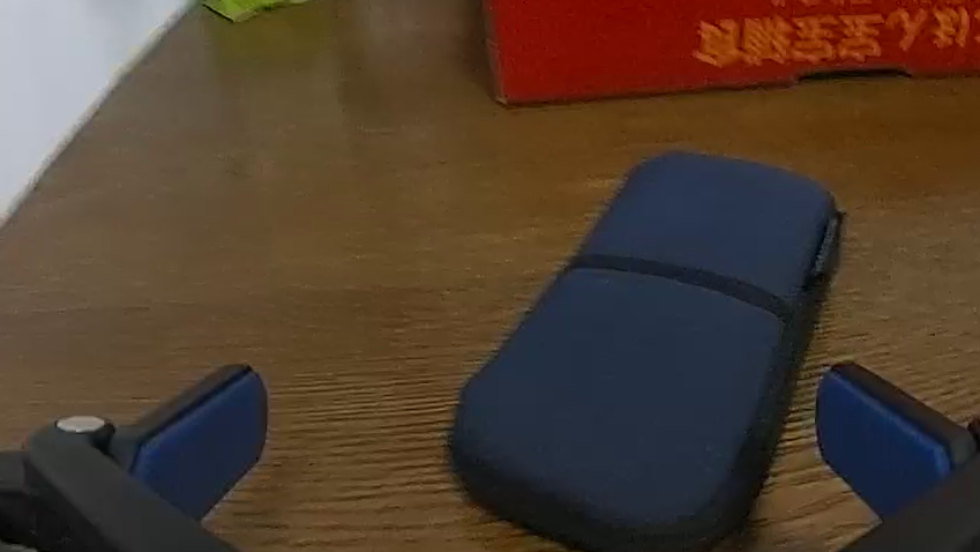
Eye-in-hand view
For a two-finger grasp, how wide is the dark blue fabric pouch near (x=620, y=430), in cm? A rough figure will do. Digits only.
7
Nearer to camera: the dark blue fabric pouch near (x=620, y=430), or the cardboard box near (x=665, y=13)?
dark blue fabric pouch
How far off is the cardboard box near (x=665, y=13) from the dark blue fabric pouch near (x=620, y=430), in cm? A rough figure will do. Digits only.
22
